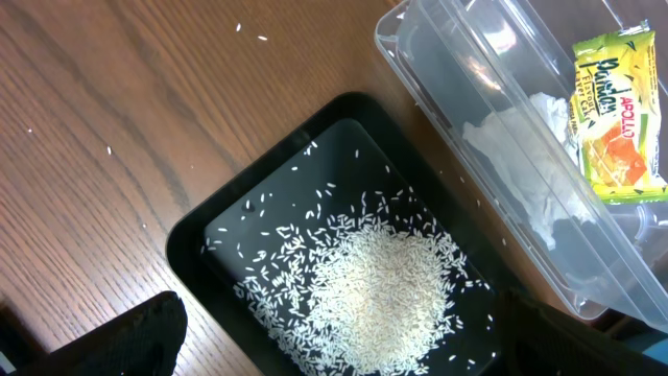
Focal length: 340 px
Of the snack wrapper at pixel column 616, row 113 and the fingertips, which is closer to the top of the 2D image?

The snack wrapper at pixel column 616, row 113 is nearer the top of the 2D image than the fingertips.

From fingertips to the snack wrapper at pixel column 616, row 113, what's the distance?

Close to 28.4 cm.

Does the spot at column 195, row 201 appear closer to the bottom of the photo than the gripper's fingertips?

No.

